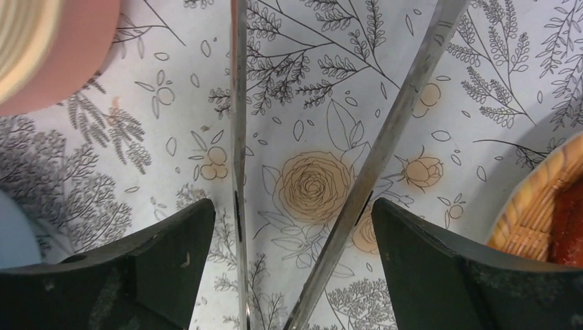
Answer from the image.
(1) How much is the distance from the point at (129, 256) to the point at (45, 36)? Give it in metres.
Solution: 0.075 m
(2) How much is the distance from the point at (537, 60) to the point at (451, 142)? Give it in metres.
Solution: 0.053 m
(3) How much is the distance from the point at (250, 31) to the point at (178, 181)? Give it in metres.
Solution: 0.080 m
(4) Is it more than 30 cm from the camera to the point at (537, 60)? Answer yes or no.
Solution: no
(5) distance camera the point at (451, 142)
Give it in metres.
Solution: 0.148 m
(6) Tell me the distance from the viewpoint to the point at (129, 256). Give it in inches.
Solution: 3.1 in
